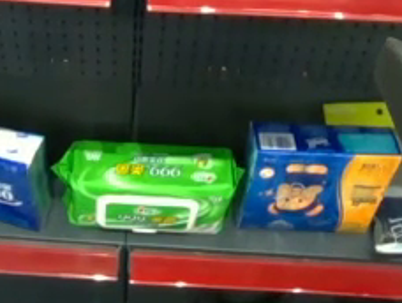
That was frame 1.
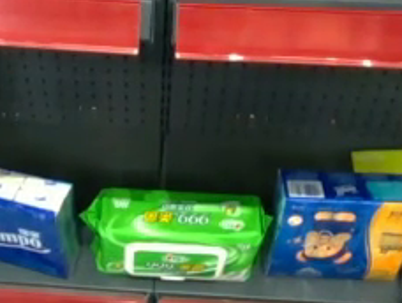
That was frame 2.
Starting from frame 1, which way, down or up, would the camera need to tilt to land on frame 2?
up

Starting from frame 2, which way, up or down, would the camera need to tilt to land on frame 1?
down

